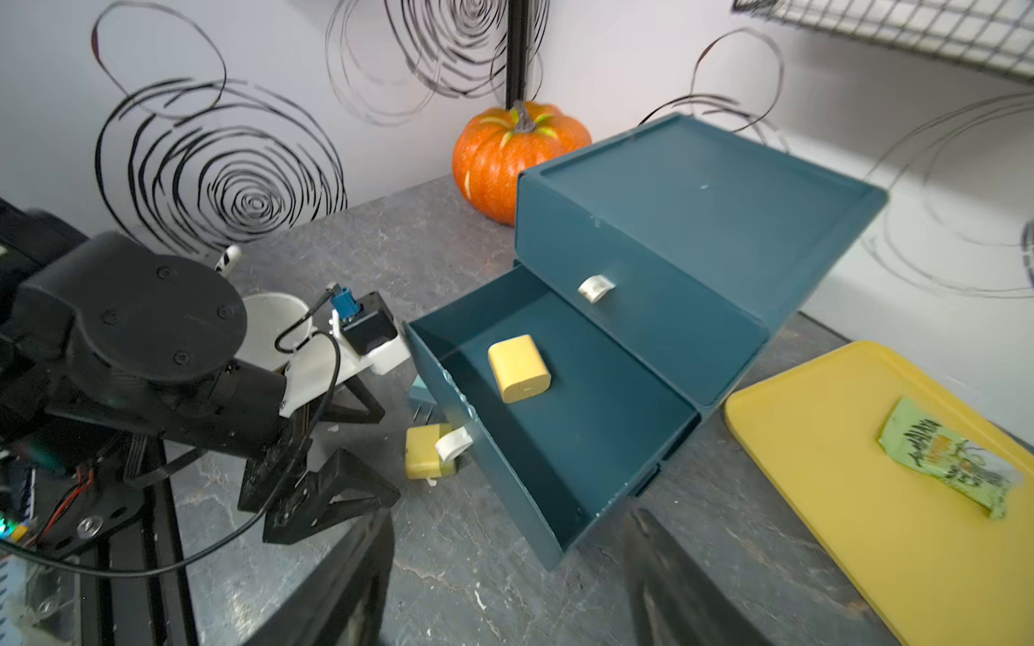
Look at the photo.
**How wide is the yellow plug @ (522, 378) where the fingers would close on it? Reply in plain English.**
Around 4.1 cm across.

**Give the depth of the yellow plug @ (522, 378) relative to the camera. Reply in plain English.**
Maybe 29.1 cm.

